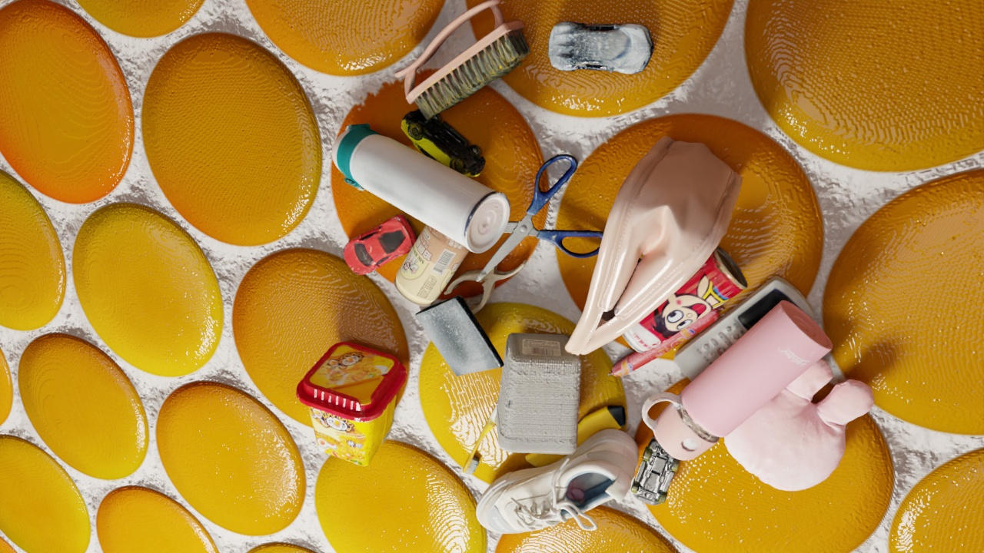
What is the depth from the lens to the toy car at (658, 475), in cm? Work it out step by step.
Opposite edges: (661, 447), (639, 500)
Actual span across the view ≈ 6.8 cm
Apparent span = √((661 - 639)² + (500 - 447)²) = 57 px
Focal length ≈ 710 px
Distance = focal length · actual span / apparent span = 710 · 6.8 / 57 = 84.7 cm
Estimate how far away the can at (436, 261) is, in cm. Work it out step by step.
Opposite edges: (448, 237), (410, 301)
Actual span across the view ≈ 8.7 cm
Apparent span = √((448 - 410)² + (301 - 237)²) = 74 px
Distance = focal length · actual span / apparent span = 710 · 8.7 / 74 = 83.5 cm
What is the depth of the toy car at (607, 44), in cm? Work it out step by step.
Opposite edges: (547, 46), (653, 50)
Actual span across the view ≈ 10.5 cm
Apparent span = √((653 - 547)² + (50 - 46)²) = 106 px
Distance = focal length · actual span / apparent span = 710 · 10.5 / 106 = 70.3 cm
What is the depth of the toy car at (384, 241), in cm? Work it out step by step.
Opposite edges: (346, 263), (412, 229)
Actual span across the view ≈ 9.1 cm
Apparent span = √((412 - 346)² + (263 - 229)²) = 74 px
Distance = focal length · actual span / apparent span = 710 · 9.1 / 74 = 87.3 cm
